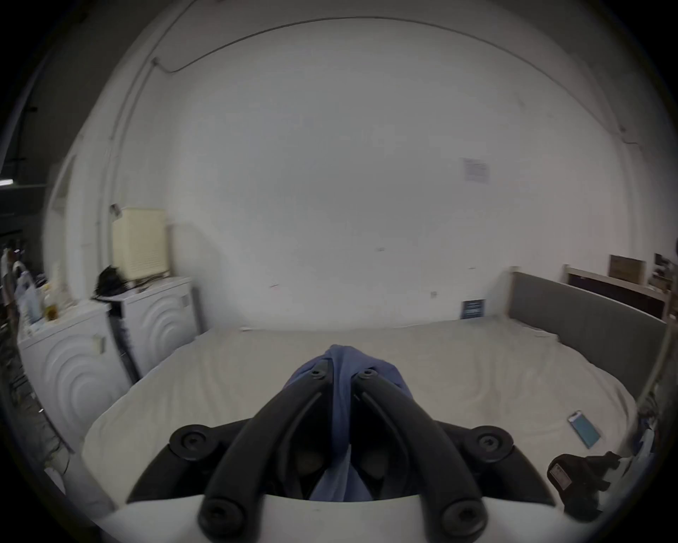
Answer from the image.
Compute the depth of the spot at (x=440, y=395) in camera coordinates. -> 54.1 centimeters
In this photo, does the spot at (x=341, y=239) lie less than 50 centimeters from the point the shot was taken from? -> no
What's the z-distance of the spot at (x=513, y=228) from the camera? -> 104.2 centimeters
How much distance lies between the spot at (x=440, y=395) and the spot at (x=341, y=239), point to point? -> 90.9 centimeters
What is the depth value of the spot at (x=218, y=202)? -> 114.9 centimeters
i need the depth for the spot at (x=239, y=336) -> 103.1 centimeters
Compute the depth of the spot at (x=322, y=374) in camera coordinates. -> 9.0 centimeters
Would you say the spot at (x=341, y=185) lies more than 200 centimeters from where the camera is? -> no
